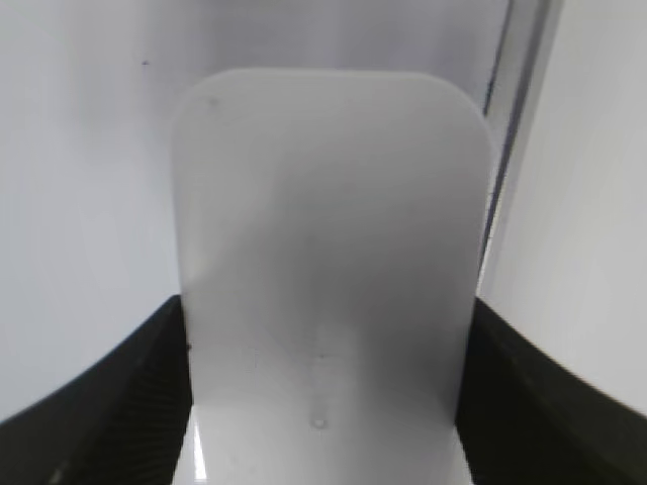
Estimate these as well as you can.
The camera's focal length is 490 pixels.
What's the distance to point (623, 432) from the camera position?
Roughly 6.7 centimetres.
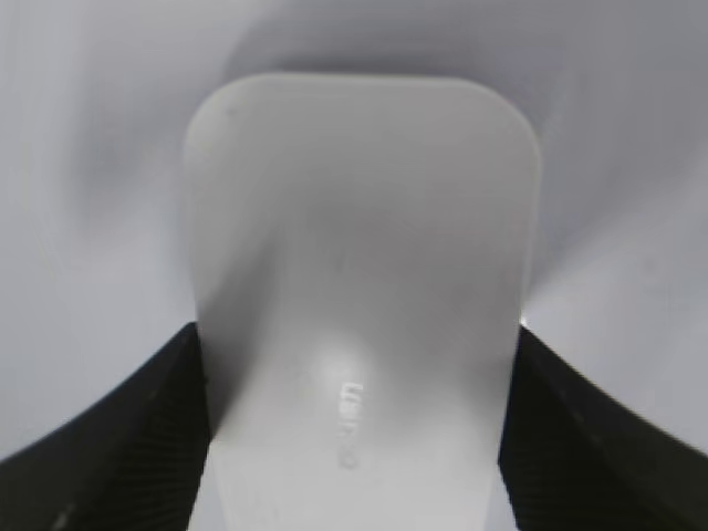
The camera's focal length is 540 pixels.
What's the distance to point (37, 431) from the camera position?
Roughly 16.4 centimetres.
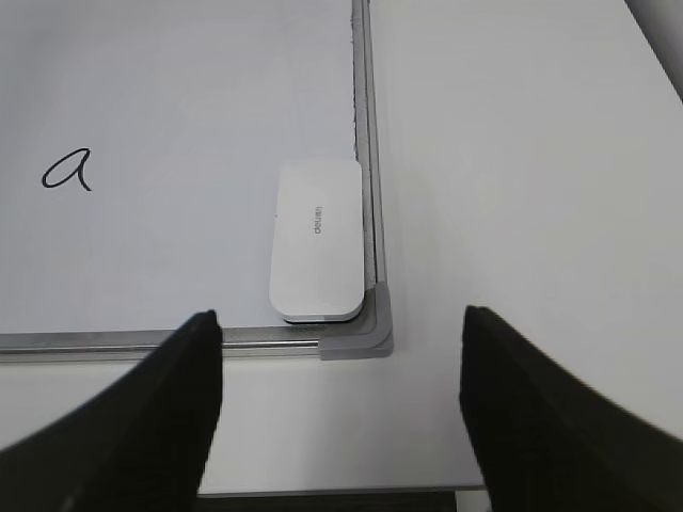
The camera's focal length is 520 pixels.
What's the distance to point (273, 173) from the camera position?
Roughly 41.9 centimetres.
